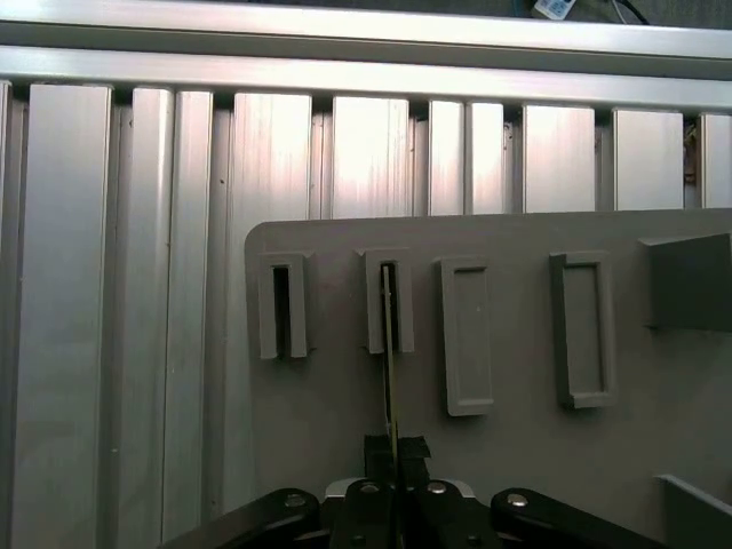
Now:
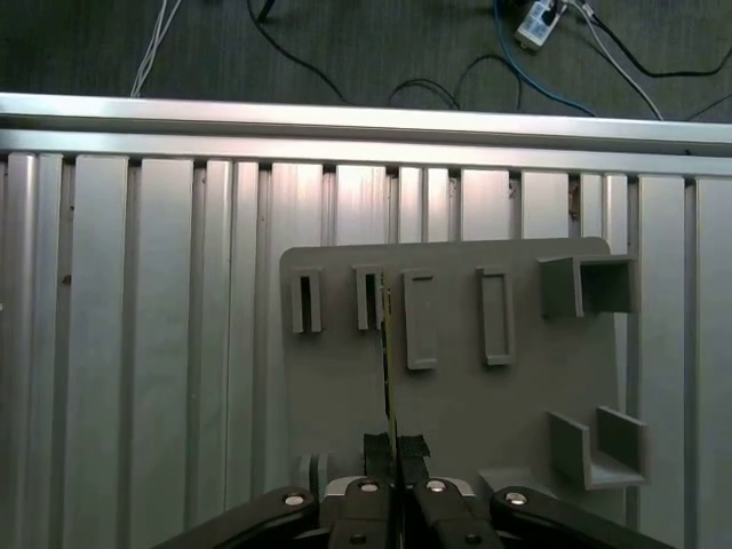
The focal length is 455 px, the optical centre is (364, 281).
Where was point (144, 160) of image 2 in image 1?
[34, 87]
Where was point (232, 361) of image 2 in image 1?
[171, 401]
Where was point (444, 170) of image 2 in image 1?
[497, 107]
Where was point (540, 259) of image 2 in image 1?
[647, 240]
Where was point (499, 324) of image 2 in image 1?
[589, 342]
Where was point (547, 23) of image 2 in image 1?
[566, 1]
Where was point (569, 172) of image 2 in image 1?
[683, 111]
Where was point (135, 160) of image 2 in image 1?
[22, 88]
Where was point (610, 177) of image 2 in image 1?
out of view
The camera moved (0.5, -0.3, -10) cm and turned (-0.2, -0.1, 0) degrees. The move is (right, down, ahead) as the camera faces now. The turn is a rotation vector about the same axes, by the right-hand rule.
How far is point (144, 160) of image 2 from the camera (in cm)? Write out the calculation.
In image 1: (34, 87)
Lens distortion: small
With the camera's turn undone = (34, 87) rotated by (0.2, 0.1, 0) degrees = (35, 85)
Parallax in x = 35 - 144 = -109 px
Pixels from centre = 35 - 364 = -329 px
Depth = (focal length × move right - pixels from centre × move ahead) / parallax = (455 × 0.5 - (-329) × (-10)) / (-109) = (227.5 - 3290) / (-109) = -3062.5 / (-109) = 28.1 cm
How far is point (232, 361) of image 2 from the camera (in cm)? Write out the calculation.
In image 1: (171, 401)
Lens distortion: small
With the camera's turn undone = (171, 401) rotated by (0.2, 0.1, 0) degrees = (172, 399)
Parallax in x = 172 - 232 = -60 px
Pixels from centre = 172 - 364 = -192 px
Depth = (focal length × move right - pixels from centre × move ahead) / parallax = (455 × 0.5 - (-192) × (-10)) / (-60) = (227.5 - 1920) / (-60) = -1692.5 / (-60) = 28.2 cm
